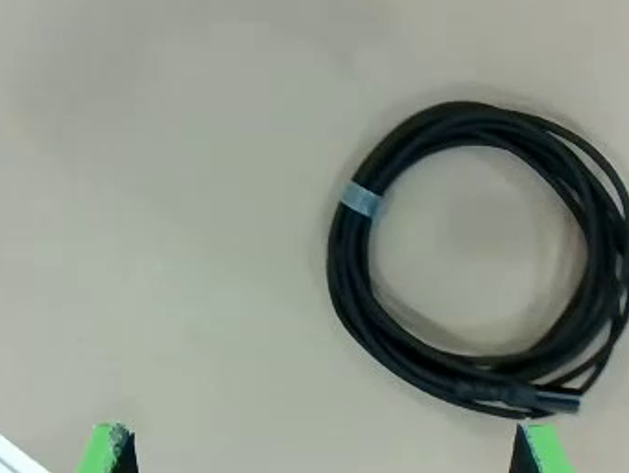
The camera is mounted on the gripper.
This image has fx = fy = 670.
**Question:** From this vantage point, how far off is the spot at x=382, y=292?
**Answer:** Somewhere near 31.4 cm.

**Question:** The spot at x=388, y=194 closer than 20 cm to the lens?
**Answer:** Nope

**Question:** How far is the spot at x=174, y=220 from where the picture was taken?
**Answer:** I'd say 32.6 cm.

